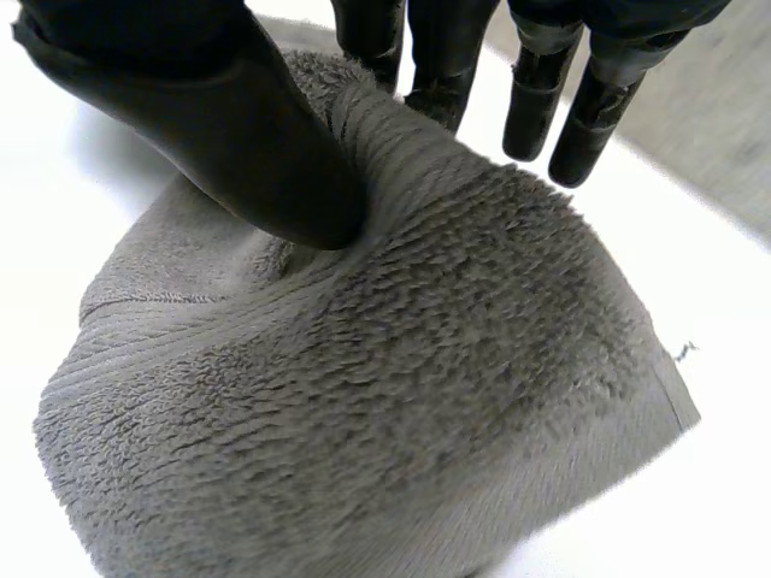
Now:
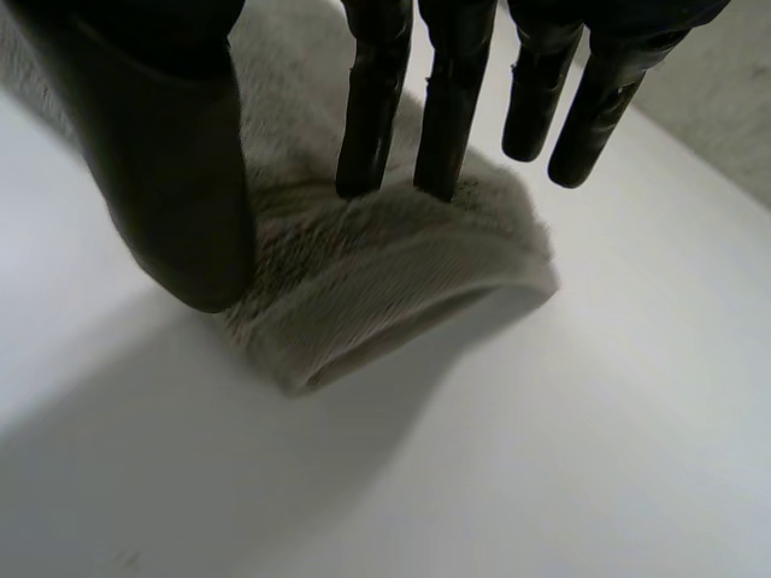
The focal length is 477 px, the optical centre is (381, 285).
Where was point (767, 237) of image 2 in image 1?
out of view
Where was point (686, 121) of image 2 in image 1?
out of view
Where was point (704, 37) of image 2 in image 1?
out of view
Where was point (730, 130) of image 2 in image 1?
out of view
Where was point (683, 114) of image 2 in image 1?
out of view
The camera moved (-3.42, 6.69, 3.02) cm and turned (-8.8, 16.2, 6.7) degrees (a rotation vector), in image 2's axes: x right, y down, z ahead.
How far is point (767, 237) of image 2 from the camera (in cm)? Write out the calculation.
Match in image 1: out of view, so can't triangulate
Depth by eye ≈ 50.9 cm
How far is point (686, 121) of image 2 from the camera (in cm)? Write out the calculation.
Match in image 1: out of view, so can't triangulate
Depth by eye ≈ 61.2 cm
